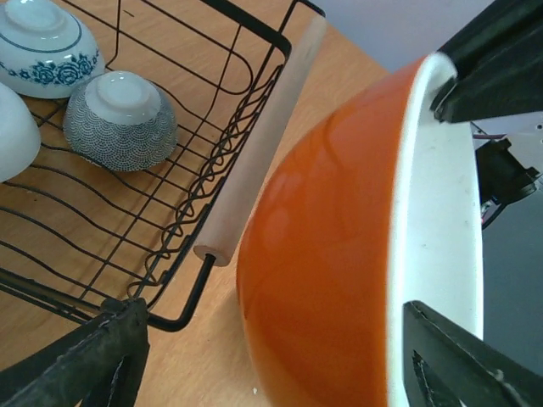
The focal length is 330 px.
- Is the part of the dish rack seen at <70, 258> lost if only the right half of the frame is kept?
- yes
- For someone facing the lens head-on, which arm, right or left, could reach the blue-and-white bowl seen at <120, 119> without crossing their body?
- right
